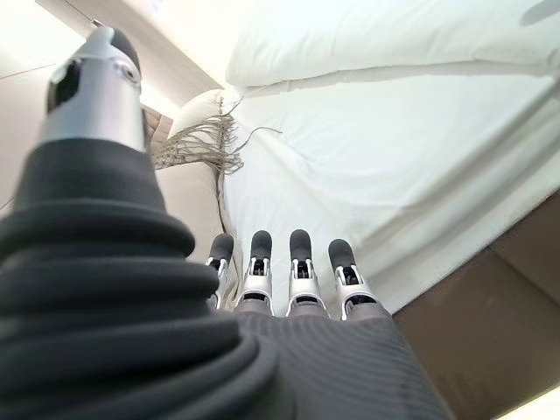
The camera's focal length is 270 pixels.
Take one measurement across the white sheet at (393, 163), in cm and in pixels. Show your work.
Physical size ≈ 45.3 cm
Edges: (387, 68), (402, 305)
Apparent size = √((402 − 387)² + (305 − 68)²) = 237 px
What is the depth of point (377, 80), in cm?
58.4
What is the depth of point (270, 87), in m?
1.04
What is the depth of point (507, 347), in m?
0.38
